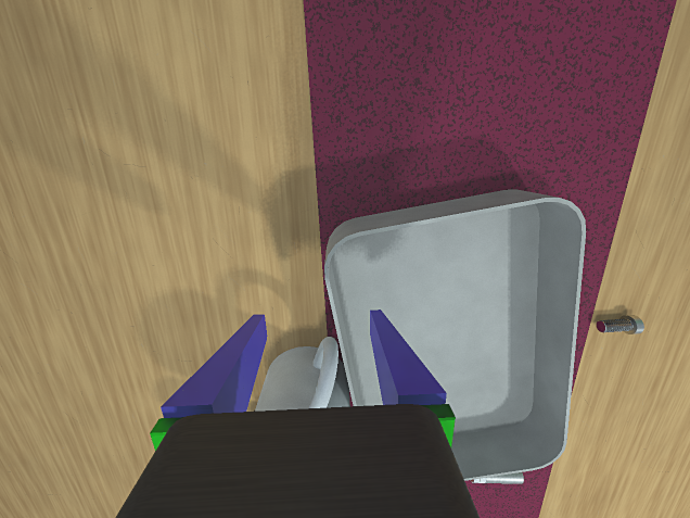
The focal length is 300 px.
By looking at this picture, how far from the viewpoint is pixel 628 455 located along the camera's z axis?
0.995 feet

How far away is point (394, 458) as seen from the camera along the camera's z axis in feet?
0.224

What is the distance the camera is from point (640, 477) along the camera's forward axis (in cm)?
31.5

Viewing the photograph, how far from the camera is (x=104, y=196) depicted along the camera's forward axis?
205 mm

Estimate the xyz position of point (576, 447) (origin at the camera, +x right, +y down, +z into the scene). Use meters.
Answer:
(0.233, 0.190, 0.298)

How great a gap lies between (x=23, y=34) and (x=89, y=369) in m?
0.241

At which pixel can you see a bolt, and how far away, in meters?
(622, 324), 0.238 meters

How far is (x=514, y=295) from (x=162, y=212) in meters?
0.273

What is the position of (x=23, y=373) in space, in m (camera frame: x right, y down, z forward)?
(-0.273, 0.097, 0.251)

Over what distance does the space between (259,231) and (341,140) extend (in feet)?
0.282

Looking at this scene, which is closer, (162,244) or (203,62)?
(203,62)

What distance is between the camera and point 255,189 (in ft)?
0.678

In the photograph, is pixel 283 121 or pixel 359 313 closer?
pixel 283 121

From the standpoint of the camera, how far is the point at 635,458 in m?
0.305

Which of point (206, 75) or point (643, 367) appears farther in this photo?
point (643, 367)

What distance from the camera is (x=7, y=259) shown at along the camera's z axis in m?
0.218

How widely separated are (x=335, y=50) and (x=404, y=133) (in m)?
0.064

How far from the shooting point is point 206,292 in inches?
9.11

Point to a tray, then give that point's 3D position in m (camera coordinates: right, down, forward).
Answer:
[471,315], at (0.102, 0.046, 0.240)
